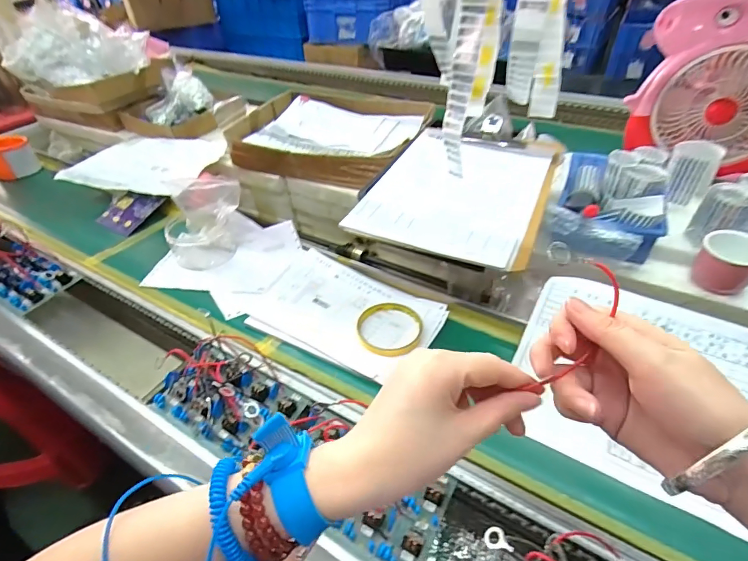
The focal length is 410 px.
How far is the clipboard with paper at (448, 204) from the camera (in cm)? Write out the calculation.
Edge pixels: (341, 220), (527, 266)
Actual size ~ 26.8 cm
Size in pixels = sqrt((527 - 341)**2 + (266 - 220)**2) = 192 px
Distance = focal length * actual size / size in pixels = 410 * 26.8 / 192 = 57.2 cm
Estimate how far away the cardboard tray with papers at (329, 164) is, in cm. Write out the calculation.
Edge pixels: (224, 133), (433, 106)
Actual size ~ 42.7 cm
Size in pixels = sqrt((433 - 224)**2 + (133 - 106)**2) = 211 px
Distance = focal length * actual size / size in pixels = 410 * 42.7 / 211 = 83.0 cm
